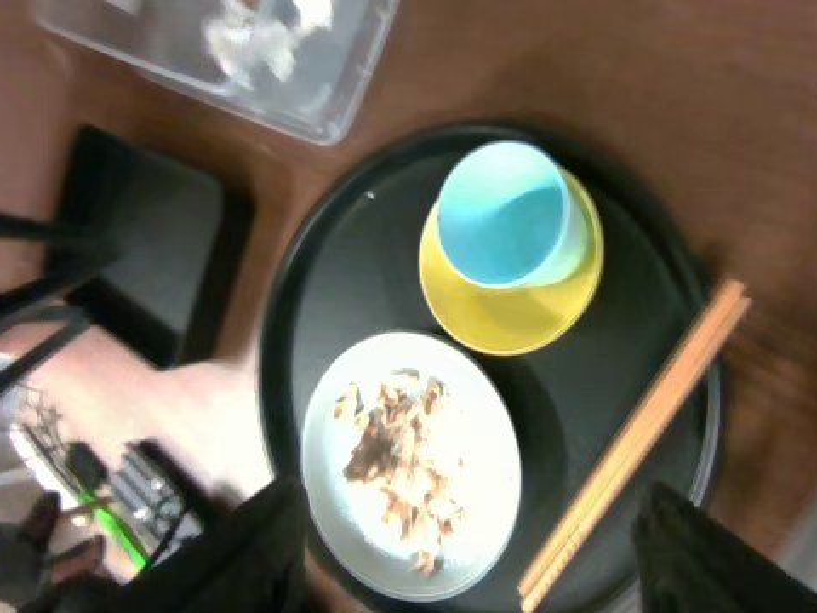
Can you tell if your hand is to the right of the small black tray at <348, 295>?
[A] Yes [B] No
Answer: A
To head to the plate at <366, 547>, should the small black tray at <348, 295> move down or up in the image?
[A] up [B] down
Answer: B
Is your hand currently to the right of the plate at <366, 547>?
[A] No [B] Yes
Answer: B
moving the gripper 9 cm forward: do the fingertips end up past the plate at <366, 547>?
[A] No [B] Yes
Answer: A
